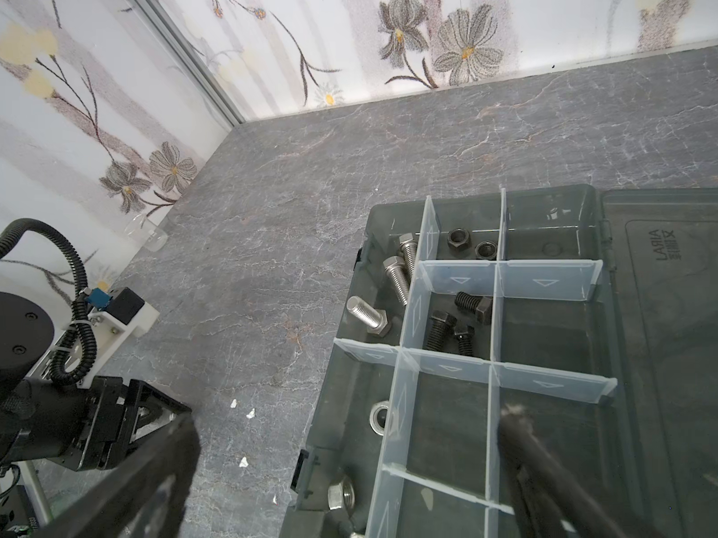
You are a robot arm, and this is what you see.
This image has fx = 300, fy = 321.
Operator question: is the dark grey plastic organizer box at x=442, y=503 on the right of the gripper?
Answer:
yes
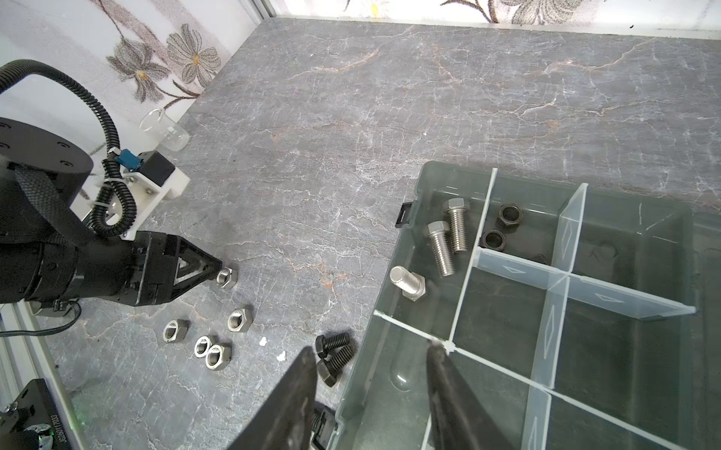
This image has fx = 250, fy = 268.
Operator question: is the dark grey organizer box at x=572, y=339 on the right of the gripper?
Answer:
yes
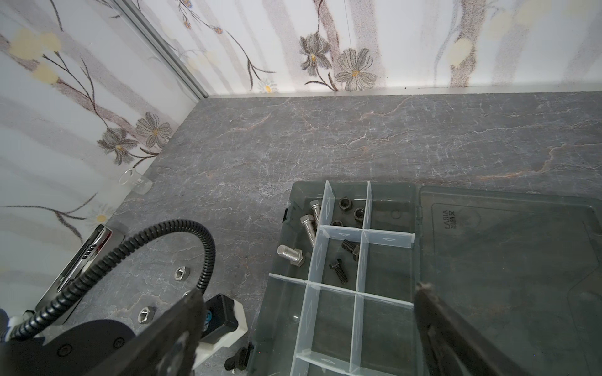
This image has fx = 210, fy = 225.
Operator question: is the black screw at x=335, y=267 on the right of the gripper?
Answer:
yes
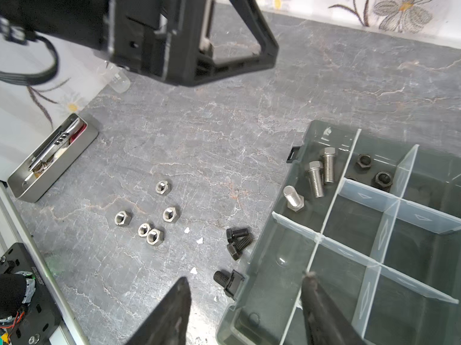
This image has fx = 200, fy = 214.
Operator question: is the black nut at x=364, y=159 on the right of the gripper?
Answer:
yes
